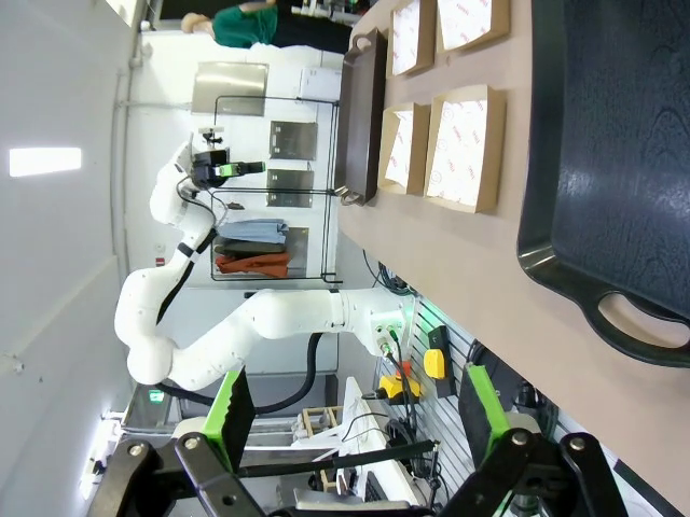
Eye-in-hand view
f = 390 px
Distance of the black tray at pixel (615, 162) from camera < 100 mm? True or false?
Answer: False.
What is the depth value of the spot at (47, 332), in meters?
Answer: 2.169 m.
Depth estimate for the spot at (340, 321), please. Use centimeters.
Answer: 96.9 cm.
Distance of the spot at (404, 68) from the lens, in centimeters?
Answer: 59.1 cm.
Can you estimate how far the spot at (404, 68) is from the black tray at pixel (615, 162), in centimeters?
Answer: 44.1 cm.
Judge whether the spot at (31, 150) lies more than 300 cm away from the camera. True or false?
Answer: False.
